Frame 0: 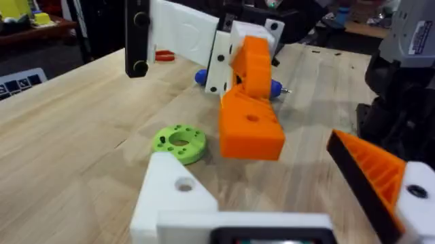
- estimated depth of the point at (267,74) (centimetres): 18.9
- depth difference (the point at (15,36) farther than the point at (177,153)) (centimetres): 84.0
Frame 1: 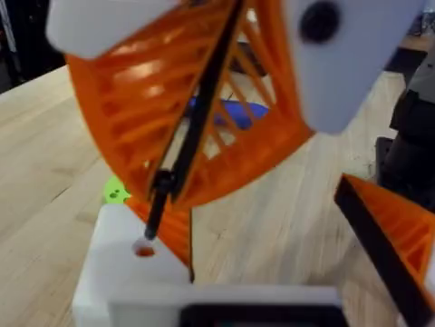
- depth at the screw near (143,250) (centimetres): 13.3
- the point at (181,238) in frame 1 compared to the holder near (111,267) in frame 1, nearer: holder near (111,267) in frame 1
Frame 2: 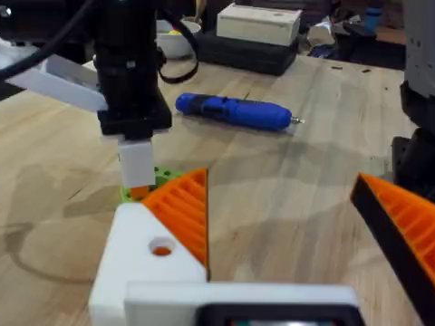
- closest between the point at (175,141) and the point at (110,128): point at (110,128)
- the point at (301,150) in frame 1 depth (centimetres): 54.1
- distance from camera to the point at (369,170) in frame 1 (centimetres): 51.0
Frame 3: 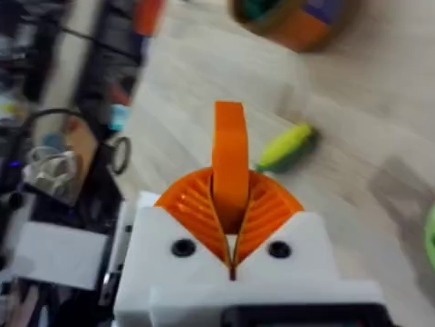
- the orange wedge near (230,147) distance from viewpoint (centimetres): 15.3
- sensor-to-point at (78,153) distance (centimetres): 137.3
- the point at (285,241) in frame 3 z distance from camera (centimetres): 12.4
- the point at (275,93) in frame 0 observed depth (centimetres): 54.6
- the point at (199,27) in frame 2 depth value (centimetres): 86.6
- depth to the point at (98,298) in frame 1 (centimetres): 10.9
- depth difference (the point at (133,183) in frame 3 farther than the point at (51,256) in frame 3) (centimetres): 44.6
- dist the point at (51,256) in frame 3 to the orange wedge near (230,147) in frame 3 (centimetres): 27.5
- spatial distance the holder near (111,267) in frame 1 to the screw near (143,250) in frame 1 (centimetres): 1.6
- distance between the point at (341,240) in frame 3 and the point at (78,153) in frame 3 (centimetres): 124.3
